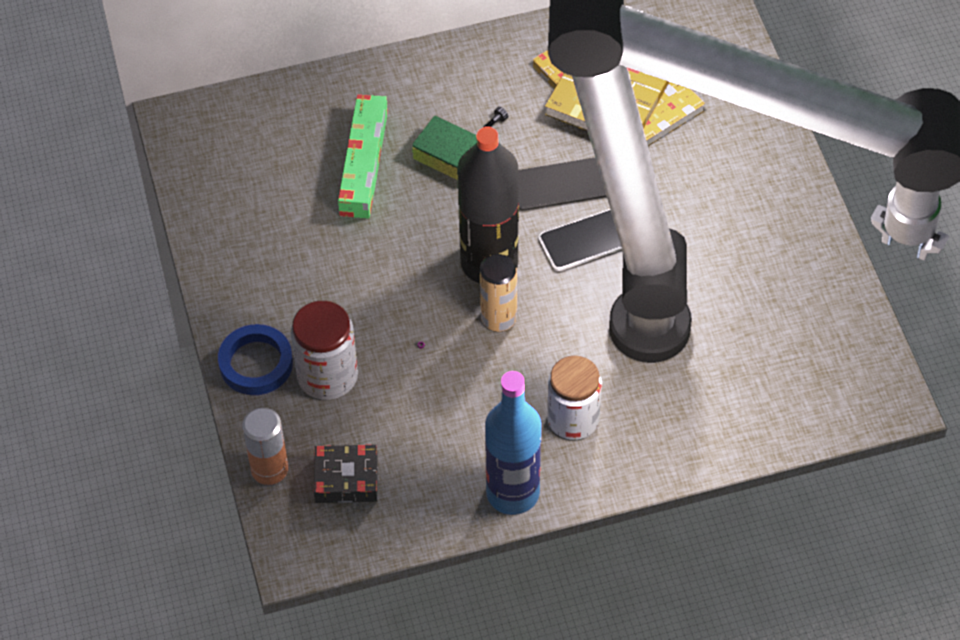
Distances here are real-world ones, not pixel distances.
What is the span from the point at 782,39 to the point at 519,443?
5.907 ft

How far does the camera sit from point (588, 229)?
3.594 meters

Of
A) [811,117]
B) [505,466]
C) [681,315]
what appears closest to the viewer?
[811,117]

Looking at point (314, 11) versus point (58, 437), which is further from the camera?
point (58, 437)

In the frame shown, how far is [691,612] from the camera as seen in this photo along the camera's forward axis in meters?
4.059

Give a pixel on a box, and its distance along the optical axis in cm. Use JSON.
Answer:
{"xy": [345, 473], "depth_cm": 334.5}

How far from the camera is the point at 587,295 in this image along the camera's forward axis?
11.613 ft

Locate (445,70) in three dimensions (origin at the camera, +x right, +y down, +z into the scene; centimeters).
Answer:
(-5.5, -39.7, 377.4)

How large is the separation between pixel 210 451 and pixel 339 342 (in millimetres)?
970

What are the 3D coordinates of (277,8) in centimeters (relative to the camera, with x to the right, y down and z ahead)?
(-31.2, -48.0, 366.1)

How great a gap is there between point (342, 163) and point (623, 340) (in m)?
0.549

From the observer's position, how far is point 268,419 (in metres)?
3.276

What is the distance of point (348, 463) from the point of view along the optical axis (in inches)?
132.05

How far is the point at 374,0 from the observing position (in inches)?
146.04

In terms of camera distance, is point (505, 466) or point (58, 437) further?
point (58, 437)

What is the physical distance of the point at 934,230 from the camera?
321.8cm

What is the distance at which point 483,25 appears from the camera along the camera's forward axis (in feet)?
12.543

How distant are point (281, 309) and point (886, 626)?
123.2cm
